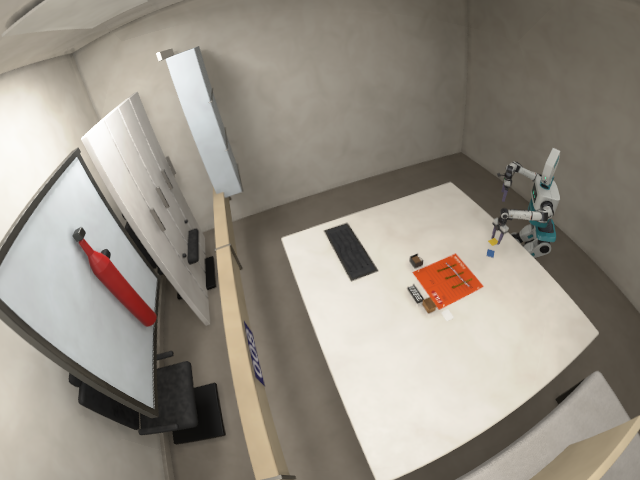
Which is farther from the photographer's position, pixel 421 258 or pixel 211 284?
pixel 211 284

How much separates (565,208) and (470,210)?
186.2cm

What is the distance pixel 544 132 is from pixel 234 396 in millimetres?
4554

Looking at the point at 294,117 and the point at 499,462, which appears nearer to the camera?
the point at 499,462

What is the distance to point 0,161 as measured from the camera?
1.03 m

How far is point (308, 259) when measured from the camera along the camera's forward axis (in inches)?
89.52

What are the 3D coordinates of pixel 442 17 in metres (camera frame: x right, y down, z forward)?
(1.689, -3.069, 2.984)

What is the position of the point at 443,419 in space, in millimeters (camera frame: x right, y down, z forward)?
(659, 958, 1269)

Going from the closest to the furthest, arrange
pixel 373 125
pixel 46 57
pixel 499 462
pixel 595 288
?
pixel 499 462
pixel 46 57
pixel 595 288
pixel 373 125

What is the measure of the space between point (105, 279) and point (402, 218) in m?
2.25

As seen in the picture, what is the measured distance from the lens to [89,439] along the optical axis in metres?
1.15

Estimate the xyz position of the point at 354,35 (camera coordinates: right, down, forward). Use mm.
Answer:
(418, -2476, 2943)

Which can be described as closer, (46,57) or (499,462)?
(499,462)

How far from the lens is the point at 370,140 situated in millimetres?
3990

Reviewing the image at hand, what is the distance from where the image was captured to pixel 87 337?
1.05 m

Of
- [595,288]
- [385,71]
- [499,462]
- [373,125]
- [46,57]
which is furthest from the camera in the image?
[373,125]

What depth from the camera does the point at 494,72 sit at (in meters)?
3.14

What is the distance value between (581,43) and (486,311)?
3.02m

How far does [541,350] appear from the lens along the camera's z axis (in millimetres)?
1384

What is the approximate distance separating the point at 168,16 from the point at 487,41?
4.02 metres

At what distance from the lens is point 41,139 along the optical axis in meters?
1.50

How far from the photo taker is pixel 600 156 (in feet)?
6.82

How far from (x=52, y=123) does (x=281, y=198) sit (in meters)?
3.10
